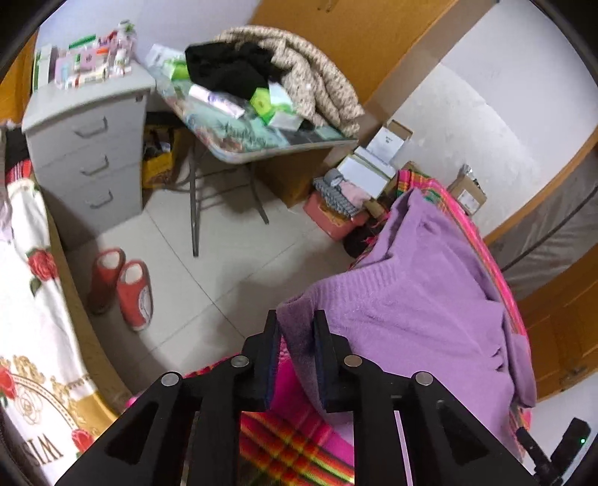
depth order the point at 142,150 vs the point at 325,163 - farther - the point at 325,163
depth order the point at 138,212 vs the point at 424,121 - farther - the point at 424,121
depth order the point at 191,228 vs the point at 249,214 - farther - the point at 249,214
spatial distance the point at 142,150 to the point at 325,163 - 0.802 m
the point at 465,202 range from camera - 1.013 m
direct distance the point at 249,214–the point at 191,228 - 0.296 m
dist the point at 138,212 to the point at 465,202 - 1.624 m
